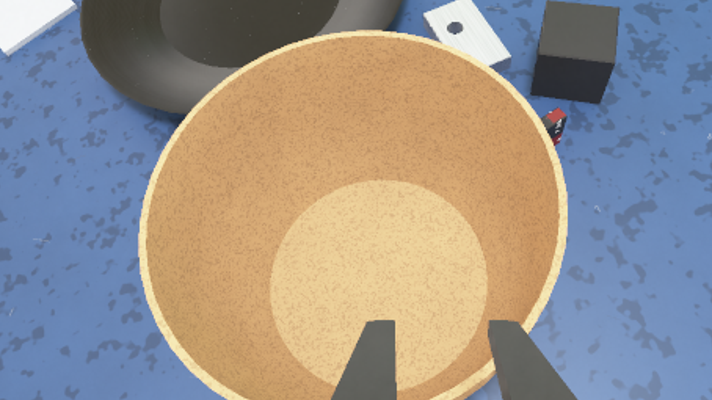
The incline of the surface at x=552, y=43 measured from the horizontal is 0 deg.
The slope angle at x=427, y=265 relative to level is 0 deg.
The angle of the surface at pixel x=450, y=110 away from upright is 7 deg.
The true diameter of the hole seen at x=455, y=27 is 1.2 cm.
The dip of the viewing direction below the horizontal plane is 63 deg.
